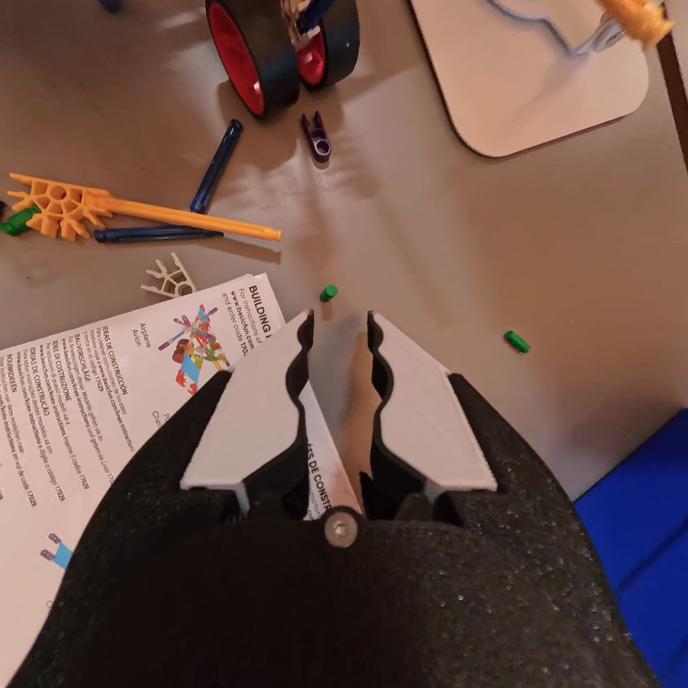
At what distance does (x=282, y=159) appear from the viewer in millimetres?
156

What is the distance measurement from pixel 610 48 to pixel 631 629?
0.34 m

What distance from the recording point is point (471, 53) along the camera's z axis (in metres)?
0.18

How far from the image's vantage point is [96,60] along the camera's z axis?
136 mm

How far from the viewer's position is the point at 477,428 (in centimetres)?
7.5

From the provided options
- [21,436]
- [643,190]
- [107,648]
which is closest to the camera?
[107,648]

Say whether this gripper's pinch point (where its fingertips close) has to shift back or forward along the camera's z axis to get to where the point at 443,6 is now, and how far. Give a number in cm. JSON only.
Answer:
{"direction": "forward", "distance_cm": 2.0}

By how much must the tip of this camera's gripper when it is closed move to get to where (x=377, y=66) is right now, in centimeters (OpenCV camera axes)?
(1.9, -14.6, 1.4)

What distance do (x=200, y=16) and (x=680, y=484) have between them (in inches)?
14.68

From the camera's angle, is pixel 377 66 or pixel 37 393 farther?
pixel 377 66

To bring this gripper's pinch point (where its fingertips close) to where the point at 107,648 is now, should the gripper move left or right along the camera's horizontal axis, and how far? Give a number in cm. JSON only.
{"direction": "left", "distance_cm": 3.2}

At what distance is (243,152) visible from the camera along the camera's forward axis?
15.1 cm

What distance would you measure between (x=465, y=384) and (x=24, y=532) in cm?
18.0

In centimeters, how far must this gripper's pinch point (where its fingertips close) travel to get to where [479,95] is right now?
16.4

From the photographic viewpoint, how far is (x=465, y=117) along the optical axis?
177 millimetres

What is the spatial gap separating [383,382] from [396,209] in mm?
116

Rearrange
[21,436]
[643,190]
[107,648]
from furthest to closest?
[643,190]
[21,436]
[107,648]

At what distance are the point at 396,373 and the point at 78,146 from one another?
179 mm

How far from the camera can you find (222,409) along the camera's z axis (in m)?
0.08

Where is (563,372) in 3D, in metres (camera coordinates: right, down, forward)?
(0.152, 0.020, 0.199)

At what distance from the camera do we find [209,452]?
6.8 cm

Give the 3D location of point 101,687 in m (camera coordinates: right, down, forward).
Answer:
(-0.030, 0.043, 0.036)

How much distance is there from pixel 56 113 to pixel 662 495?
0.38 meters

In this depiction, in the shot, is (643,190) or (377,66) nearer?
(377,66)

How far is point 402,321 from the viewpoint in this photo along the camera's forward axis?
0.17 meters

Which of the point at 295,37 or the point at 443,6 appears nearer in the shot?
the point at 295,37

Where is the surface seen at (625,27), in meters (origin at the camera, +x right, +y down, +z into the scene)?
(0.077, -0.086, 0.079)
